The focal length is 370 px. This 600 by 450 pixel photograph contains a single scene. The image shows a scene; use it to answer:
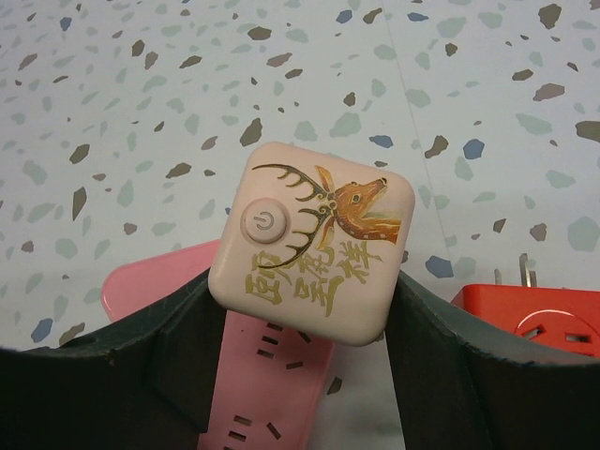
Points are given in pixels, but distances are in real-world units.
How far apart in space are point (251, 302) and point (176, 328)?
0.02 m

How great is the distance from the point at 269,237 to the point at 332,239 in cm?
1.9

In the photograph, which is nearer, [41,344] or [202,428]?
[202,428]

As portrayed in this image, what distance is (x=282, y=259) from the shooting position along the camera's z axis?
11.0 centimetres

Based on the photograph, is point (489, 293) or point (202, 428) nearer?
point (202, 428)

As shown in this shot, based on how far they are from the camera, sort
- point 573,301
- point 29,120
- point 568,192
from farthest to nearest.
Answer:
point 29,120 → point 568,192 → point 573,301

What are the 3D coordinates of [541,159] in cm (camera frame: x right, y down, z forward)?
(14.0, -4.2, 21.9)

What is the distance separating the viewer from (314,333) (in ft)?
0.35

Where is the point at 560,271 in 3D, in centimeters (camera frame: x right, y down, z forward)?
(13.3, 2.1, 19.2)

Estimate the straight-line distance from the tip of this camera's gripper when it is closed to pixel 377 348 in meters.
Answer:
0.07

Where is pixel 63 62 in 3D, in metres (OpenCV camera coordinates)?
(-0.224, -0.155, 0.335)

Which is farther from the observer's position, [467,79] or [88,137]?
[88,137]

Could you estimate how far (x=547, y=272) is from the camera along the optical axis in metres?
0.19

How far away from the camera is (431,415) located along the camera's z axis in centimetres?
8.7

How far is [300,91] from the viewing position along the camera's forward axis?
271 millimetres

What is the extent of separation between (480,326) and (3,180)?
352 mm

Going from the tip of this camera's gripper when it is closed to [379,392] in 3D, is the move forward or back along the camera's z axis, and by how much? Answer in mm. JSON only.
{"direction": "forward", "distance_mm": 35}

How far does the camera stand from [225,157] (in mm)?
259

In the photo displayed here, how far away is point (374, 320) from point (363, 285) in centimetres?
1.0

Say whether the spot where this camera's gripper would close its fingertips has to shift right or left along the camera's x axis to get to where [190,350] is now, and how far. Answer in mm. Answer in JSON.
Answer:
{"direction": "left", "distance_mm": 31}

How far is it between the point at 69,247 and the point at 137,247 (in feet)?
0.17

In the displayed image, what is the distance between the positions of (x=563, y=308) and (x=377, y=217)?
0.265 feet

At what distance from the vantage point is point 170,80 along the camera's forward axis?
0.985 feet

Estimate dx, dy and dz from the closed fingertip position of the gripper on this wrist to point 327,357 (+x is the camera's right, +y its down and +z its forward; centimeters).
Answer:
(1.1, 4.1, 2.0)

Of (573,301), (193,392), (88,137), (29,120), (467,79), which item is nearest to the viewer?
(193,392)

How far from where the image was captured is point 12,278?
250 millimetres

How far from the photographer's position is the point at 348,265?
10.9cm
